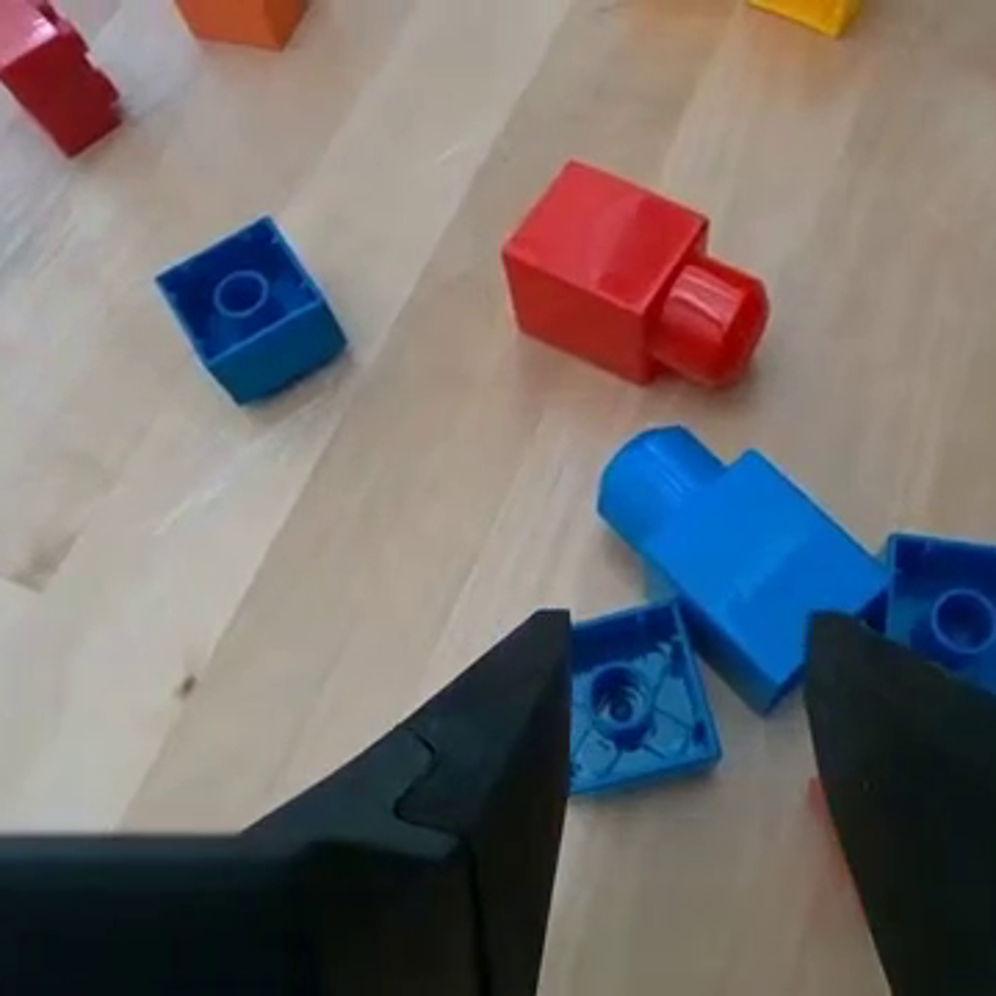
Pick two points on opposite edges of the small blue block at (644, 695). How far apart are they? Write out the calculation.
Actual size: about 3.4 cm
Endpoints: (644, 607), (644, 787)
Size in the image = 787 - 607 = 180 px
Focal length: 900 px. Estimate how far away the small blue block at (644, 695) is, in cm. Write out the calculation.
Distance = focal length * actual size / size in the image = 900 * 3.4 / 180 = 17.0 cm
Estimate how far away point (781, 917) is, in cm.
17.5
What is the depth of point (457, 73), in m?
0.267
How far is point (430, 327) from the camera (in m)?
0.232
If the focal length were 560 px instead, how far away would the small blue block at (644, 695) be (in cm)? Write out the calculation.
Distance = focal length * actual size / size in the image = 560 * 3.4 / 180 = 10.6 cm
